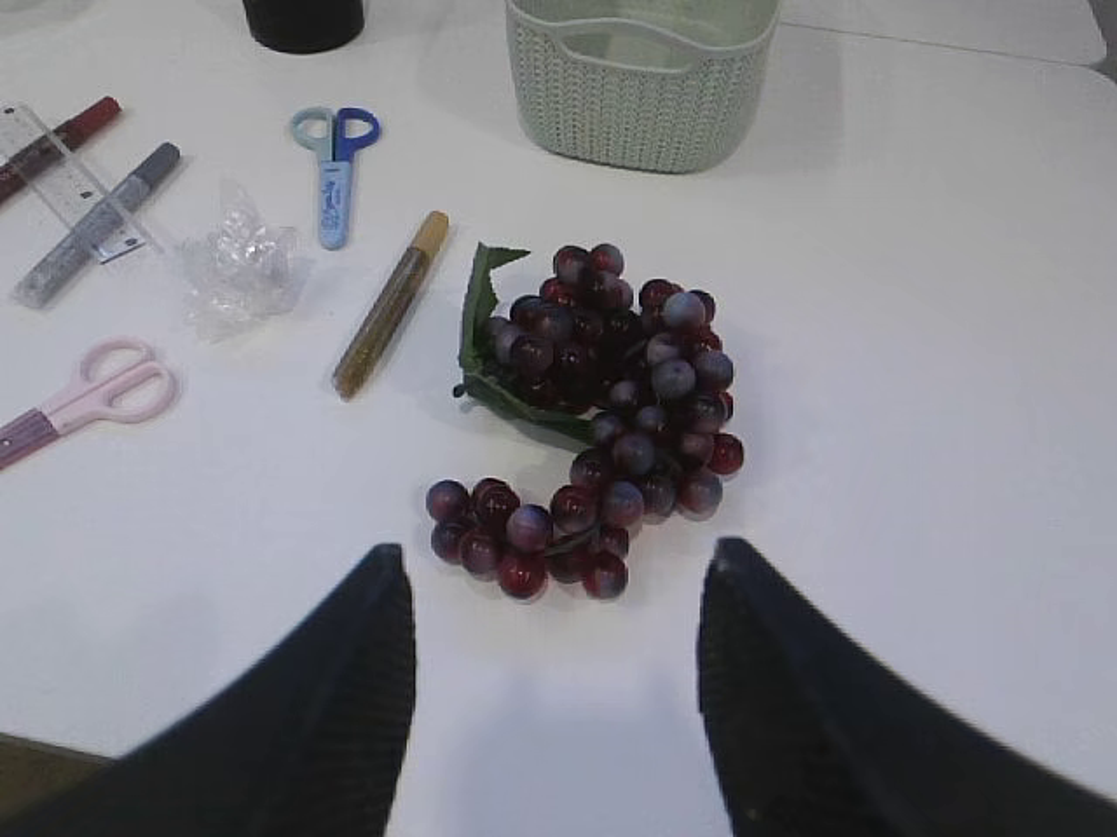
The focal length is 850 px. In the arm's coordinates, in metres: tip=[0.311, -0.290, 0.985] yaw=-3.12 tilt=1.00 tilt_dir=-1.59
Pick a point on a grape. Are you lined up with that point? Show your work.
Grape: at (529, 523)
Going straight down, the gripper lands at: (504, 794)
Error right in the image ~ 0.007 m
Error up in the image ~ 0.090 m
Image right, in the arm's axes = (cos(yaw), sin(yaw)) = (cos(-3.12), sin(-3.12)) = (-1.000, -0.022)
Image up, in the arm's axes = (-sin(yaw), cos(yaw)) = (0.022, -1.000)
Move = error right * image right + error up * image up = 0.007 * (-1.000, -0.022) + 0.090 * (0.022, -1.000) = (-0.005, -0.090) m
New position = tip + move = (0.311, -0.290) + (-0.005, -0.090) = (0.306, -0.380) m
Distance to move = sqrt((-0.005)**2 + (-0.090)**2) = 0.090 m
Lined up (within 0.02 m)? 0.090 >= 0.02, so no
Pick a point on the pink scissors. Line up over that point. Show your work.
Pink scissors: at (91, 396)
Going straight down, the gripper lands at: (504, 794)
Error right in the image ~ -0.193 m
Error up in the image ~ 0.172 m
Image right, in the arm's axes = (cos(yaw), sin(yaw)) = (cos(-3.12), sin(-3.12)) = (-1.000, -0.022)
Image up, in the arm's axes = (-sin(yaw), cos(yaw)) = (0.022, -1.000)
Move = error right * image right + error up * image up = -0.193 * (-1.000, -0.022) + 0.172 * (0.022, -1.000) = (0.197, -0.168) m
New position = tip + move = (0.311, -0.290) + (0.197, -0.168) = (0.508, -0.458) m
Distance to move = sqrt(0.197**2 + (-0.168)**2) = 0.259 m
Lined up before the move (within 0.02 m)? 0.259 >= 0.02, so no
